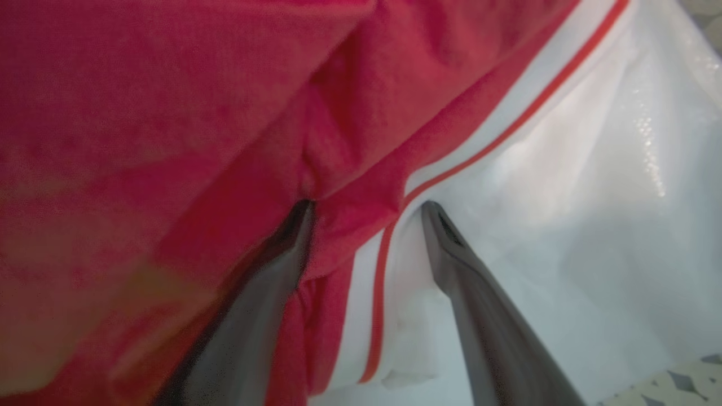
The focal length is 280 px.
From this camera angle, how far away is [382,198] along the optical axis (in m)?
0.093

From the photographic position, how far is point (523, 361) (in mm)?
55

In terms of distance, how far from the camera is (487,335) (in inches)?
2.46

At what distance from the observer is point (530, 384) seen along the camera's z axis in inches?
2.03

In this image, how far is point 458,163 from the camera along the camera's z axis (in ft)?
0.315

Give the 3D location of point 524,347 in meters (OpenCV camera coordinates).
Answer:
(0.034, 0.032, 0.056)

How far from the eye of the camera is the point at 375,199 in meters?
0.093

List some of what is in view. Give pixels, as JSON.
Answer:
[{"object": "clothing", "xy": [350, 168]}]

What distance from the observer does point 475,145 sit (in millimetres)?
94

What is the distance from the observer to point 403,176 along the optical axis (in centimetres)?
9.1
